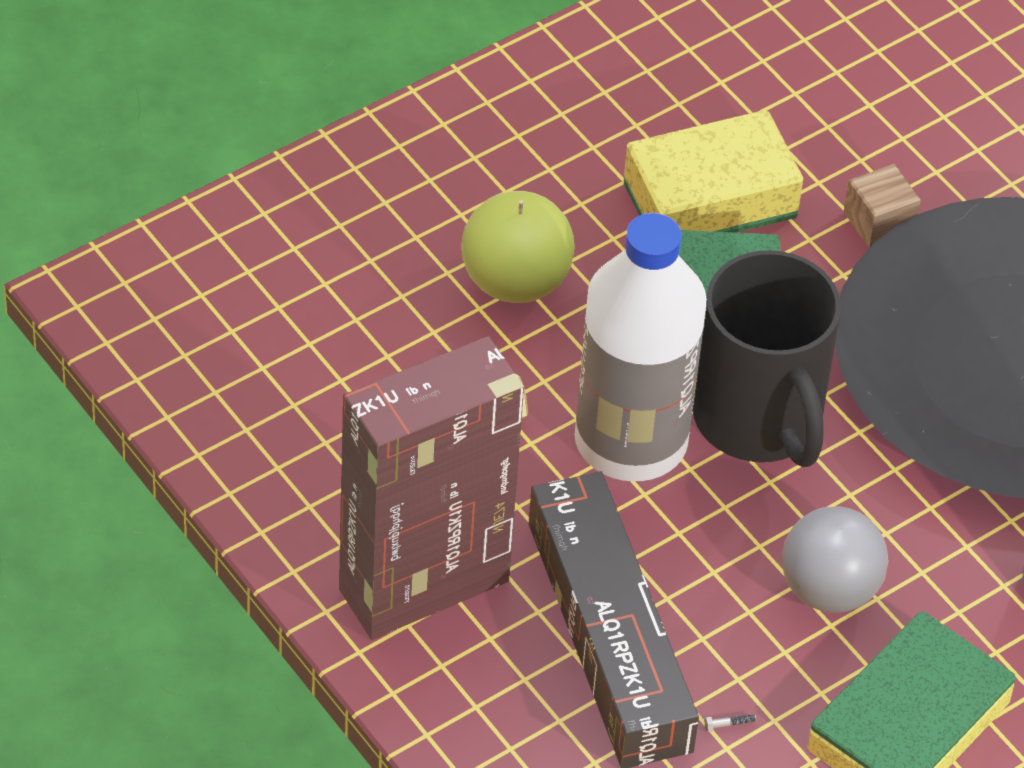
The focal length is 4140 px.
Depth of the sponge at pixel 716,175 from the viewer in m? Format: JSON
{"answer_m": 2.49}
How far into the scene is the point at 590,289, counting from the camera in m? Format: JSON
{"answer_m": 2.31}
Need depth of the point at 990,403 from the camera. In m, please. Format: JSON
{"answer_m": 2.44}
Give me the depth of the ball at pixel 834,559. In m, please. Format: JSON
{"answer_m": 2.30}
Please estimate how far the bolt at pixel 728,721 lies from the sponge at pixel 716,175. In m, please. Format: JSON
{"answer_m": 0.37}
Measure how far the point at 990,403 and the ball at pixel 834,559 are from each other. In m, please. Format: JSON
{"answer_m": 0.19}
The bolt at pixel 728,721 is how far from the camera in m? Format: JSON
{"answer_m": 2.29}
